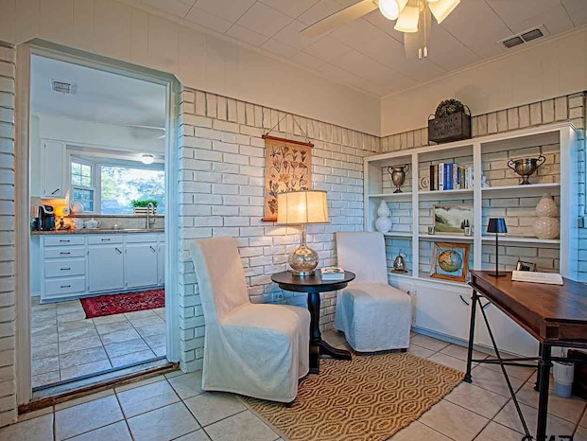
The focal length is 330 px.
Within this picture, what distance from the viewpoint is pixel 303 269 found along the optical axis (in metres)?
2.73

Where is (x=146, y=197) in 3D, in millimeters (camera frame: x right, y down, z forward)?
(-2655, -416, 5972)

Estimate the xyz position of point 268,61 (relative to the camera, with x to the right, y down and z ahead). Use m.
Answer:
(-0.22, -1.40, 2.93)

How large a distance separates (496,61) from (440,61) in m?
0.50

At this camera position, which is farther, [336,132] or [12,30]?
[336,132]

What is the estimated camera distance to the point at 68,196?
197 inches

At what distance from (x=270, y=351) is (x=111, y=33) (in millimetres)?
2277

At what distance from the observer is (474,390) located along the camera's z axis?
222 cm

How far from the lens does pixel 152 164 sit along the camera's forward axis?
605 centimetres

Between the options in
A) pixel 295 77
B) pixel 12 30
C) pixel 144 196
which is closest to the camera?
pixel 12 30

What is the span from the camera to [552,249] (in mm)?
2716

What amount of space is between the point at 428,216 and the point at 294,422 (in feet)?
8.36

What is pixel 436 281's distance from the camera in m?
3.13

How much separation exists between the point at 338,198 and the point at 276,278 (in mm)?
1361

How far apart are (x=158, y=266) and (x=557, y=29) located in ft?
17.8

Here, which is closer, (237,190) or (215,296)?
(215,296)

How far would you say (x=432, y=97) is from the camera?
11.5 ft

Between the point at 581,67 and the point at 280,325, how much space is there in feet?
9.87

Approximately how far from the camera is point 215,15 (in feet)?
7.72

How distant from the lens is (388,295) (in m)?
2.87

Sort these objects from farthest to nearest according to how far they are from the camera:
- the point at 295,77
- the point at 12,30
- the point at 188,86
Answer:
the point at 295,77, the point at 188,86, the point at 12,30

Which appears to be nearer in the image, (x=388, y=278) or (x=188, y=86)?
(x=188, y=86)

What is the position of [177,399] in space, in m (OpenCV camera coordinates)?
(-0.74, 1.14, 2.11)
